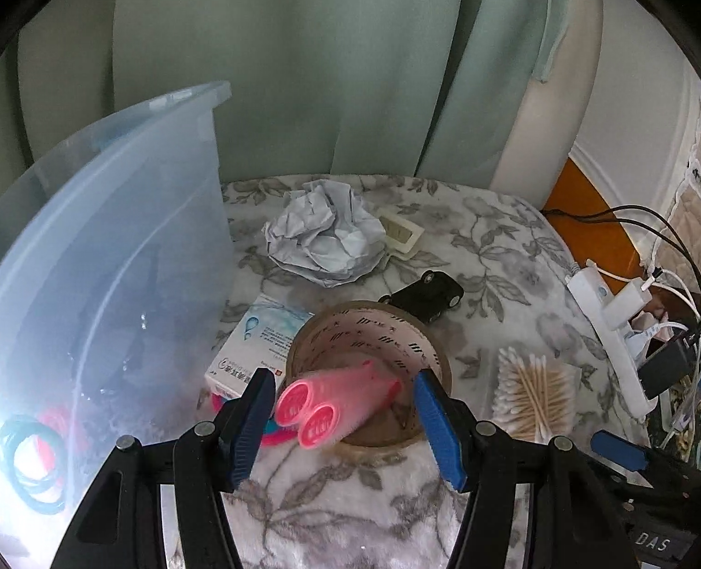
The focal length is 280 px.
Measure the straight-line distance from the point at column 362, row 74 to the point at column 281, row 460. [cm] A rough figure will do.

33 cm.

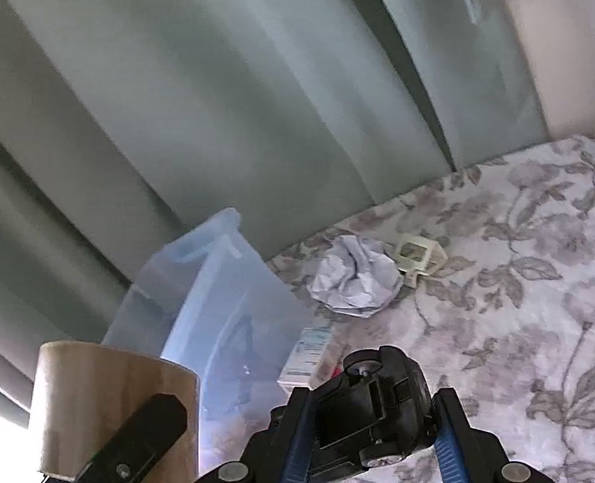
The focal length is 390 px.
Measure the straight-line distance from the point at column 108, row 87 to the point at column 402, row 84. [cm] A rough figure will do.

33 cm.

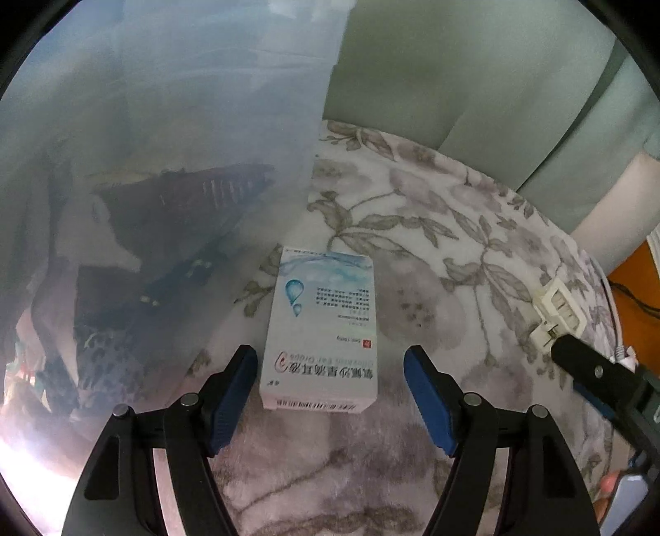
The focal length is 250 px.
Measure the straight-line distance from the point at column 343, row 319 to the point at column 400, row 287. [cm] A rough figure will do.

6 cm.

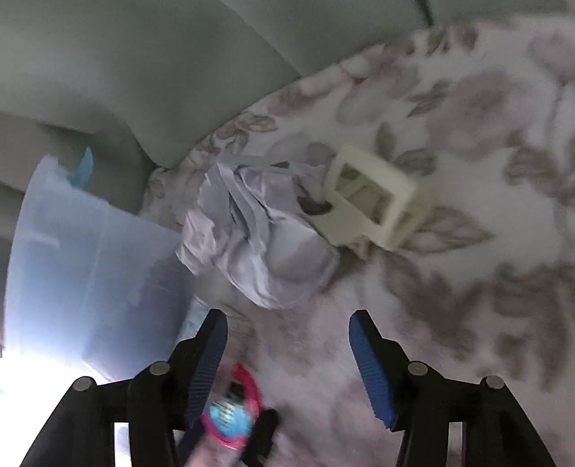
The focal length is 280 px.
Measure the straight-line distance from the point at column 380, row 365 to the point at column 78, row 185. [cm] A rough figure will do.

22 cm.

